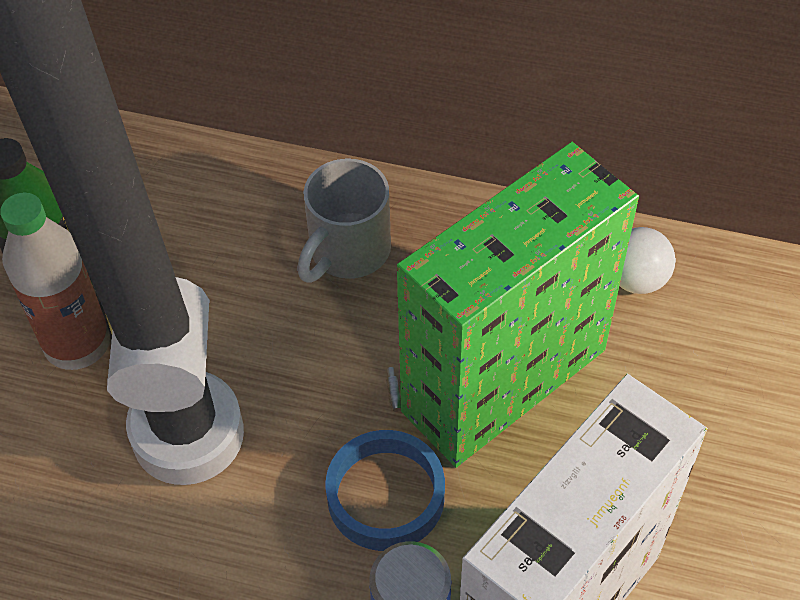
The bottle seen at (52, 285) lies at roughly 985 millimetres from the camera.
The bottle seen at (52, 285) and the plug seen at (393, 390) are 281 millimetres apart.
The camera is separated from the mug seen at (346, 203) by 1154 millimetres.
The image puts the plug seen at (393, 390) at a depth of 1056 millimetres.
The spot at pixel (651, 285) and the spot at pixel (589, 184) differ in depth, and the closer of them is the spot at pixel (589, 184).
